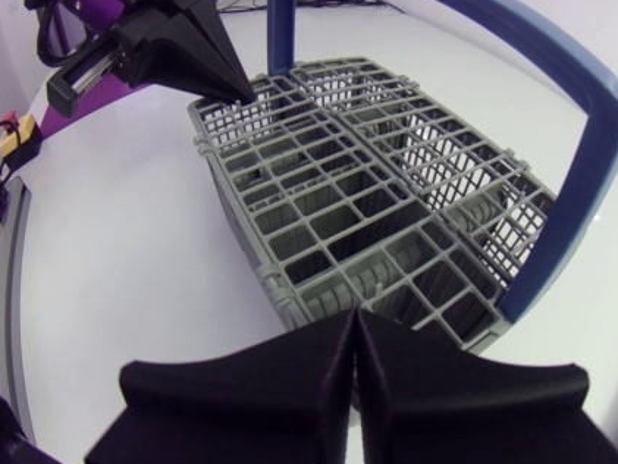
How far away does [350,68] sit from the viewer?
221 millimetres

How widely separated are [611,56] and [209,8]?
0.61m

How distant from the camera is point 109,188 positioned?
13.59 inches

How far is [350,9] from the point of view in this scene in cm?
74.5

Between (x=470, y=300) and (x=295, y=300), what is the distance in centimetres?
6.3

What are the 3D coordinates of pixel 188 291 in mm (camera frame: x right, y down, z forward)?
(-100, 48, 259)

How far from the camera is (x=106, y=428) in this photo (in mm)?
187

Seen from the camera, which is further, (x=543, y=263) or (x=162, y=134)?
(x=162, y=134)

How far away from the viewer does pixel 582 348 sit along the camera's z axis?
0.20m

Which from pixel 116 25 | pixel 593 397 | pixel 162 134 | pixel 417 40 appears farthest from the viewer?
pixel 417 40

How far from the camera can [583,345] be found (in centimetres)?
19.7

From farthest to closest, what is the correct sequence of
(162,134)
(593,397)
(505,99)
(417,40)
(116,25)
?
(417,40) → (505,99) → (162,134) → (593,397) → (116,25)

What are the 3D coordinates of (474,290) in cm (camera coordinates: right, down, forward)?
(5.7, 2.1, 10.5)

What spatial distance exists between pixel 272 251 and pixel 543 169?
370 millimetres

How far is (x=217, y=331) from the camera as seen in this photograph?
238 mm

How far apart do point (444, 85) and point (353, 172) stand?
403mm

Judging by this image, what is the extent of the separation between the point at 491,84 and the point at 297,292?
541 millimetres

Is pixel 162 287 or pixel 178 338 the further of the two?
pixel 162 287

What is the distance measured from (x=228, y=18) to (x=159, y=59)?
29.13 inches

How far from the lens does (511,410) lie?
0.108 ft

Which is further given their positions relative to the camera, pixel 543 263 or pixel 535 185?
pixel 535 185

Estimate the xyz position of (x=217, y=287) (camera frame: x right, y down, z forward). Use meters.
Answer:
(-0.074, 0.044, 0.261)

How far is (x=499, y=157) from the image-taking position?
0.16m
